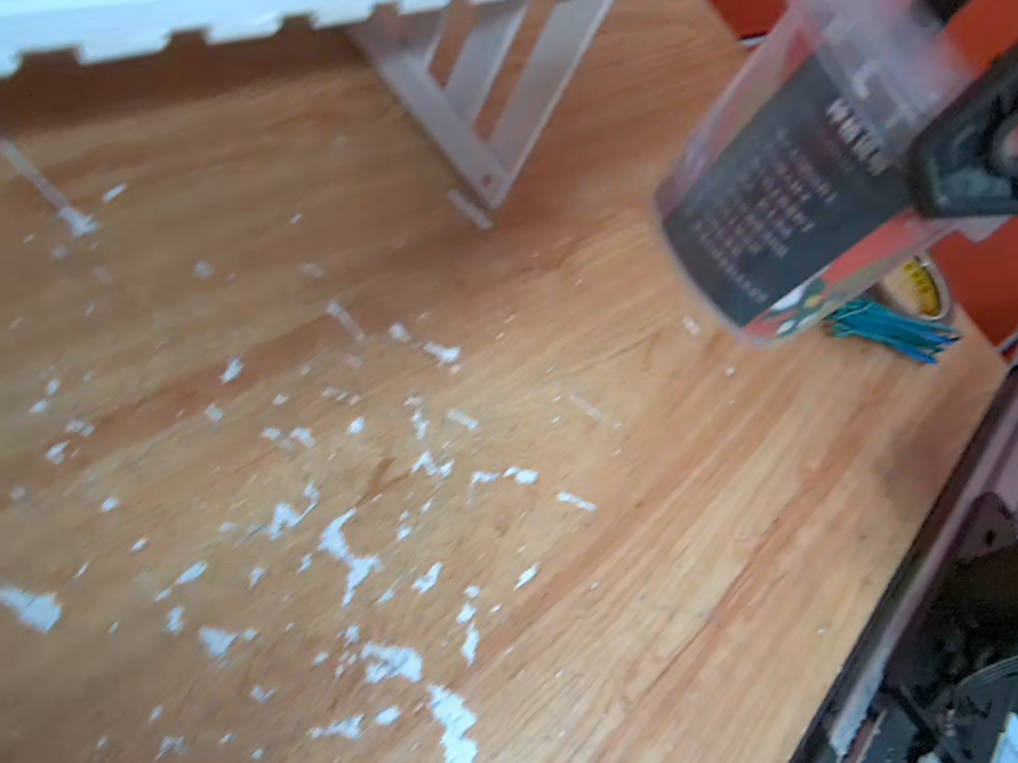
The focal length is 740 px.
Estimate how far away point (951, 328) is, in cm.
54.6
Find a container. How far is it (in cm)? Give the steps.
Pixel: (787, 216)
Edge pixels: (748, 58), (894, 269)
Apparent size = √((894 - 748)² + (269 - 58)²) = 257 px
True size ≈ 5.7 cm
Distance from the camera = focal length · true size / apparent size = 740 · 5.7 / 257 = 16.4 cm
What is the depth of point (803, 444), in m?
0.443
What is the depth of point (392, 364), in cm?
32.4
